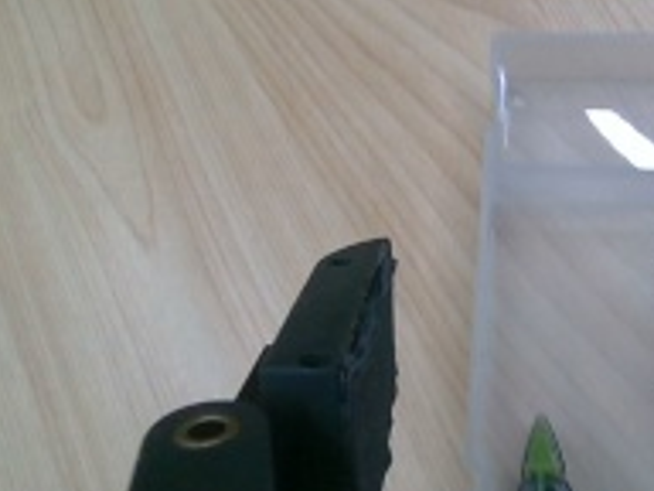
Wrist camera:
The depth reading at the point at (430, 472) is 17.6 cm.
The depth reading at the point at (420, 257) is 19.8 cm.
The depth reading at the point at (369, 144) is 21.6 cm.
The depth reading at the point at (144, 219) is 22.3 cm.
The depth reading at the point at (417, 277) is 19.7 cm.
